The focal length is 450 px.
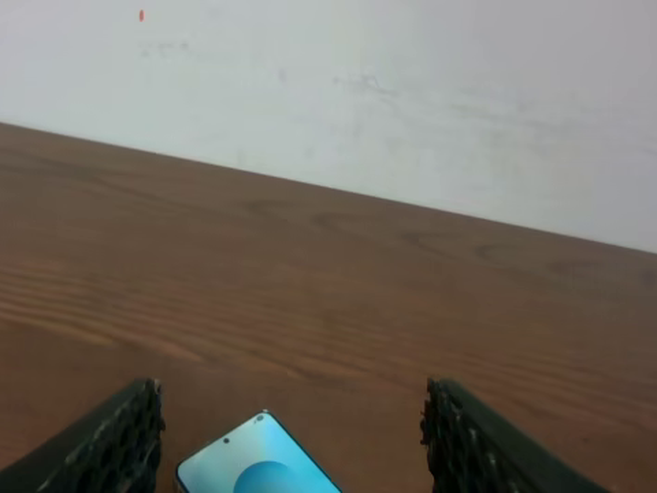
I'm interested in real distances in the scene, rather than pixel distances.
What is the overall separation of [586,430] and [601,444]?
0.040 feet

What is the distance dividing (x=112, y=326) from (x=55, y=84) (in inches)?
15.42

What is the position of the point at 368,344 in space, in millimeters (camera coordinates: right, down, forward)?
(32, 81, 371)

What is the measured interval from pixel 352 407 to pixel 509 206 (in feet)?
1.504

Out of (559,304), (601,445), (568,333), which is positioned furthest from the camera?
(559,304)

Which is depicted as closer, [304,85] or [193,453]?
[193,453]

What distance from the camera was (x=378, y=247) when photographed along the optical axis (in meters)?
0.515

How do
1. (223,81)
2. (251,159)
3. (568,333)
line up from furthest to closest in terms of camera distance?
(251,159) → (223,81) → (568,333)

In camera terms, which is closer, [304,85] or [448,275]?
[448,275]

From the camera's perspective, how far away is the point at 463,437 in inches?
3.10

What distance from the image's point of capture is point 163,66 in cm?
53.2

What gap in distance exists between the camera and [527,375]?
1.272 feet

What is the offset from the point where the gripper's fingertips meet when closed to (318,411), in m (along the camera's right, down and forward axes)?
(0.002, 0.077, 0.205)

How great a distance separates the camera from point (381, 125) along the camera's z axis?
587 millimetres

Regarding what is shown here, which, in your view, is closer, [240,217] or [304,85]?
[240,217]

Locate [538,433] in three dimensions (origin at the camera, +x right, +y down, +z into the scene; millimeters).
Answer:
(152, 136, 335)

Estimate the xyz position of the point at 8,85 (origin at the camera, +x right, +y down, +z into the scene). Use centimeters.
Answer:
(-40.7, -20.5, 52.9)

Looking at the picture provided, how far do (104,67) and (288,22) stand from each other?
0.234 m

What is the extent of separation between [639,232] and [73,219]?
0.767 meters

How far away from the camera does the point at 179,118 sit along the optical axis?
0.564 m

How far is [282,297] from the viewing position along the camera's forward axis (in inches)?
15.48

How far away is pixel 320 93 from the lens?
0.562 m

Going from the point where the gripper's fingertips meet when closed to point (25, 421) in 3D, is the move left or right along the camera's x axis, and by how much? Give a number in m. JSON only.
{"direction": "left", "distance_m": 0.163}

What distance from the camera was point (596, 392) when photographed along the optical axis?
0.392 meters

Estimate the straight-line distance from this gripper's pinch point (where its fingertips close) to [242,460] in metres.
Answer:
0.177

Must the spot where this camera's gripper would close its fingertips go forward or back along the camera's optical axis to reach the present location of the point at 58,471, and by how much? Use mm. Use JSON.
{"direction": "back", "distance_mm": 40}
